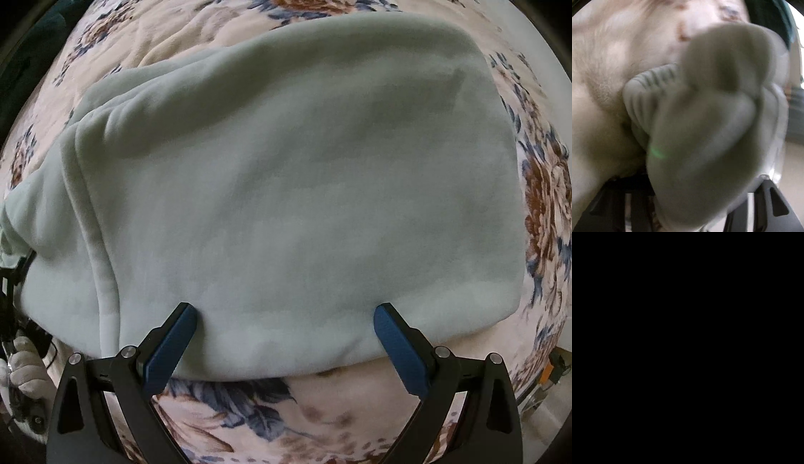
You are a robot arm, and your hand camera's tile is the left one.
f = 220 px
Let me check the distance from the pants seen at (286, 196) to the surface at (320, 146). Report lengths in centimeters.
2.8 centimeters
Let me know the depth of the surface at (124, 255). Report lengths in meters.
0.113 meters
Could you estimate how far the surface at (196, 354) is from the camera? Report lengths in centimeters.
10.5 centimeters
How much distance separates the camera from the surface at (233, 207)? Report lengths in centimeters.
10.1 centimeters
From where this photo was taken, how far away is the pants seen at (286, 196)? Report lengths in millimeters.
99 millimeters
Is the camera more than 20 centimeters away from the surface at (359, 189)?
No
